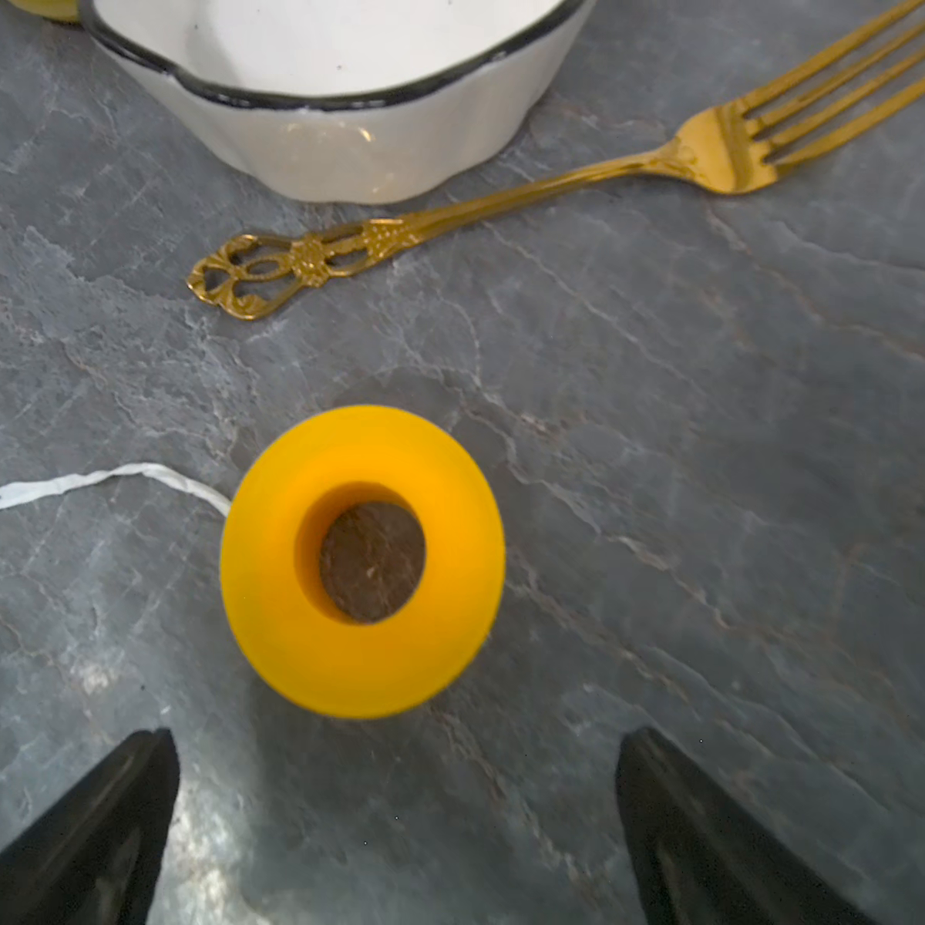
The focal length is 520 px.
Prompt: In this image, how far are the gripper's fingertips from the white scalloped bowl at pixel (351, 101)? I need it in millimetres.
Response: 119

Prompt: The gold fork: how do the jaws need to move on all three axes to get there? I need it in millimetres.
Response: right by 95, then up by 98, then forward by 101

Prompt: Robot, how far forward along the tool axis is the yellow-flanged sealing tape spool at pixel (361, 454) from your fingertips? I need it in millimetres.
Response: 35

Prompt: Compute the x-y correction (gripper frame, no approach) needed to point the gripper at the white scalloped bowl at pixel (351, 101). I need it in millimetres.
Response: left by 10, then up by 102

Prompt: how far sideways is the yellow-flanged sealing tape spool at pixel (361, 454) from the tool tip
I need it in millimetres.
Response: left by 8

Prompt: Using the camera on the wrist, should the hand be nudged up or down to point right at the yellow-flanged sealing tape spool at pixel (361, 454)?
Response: up

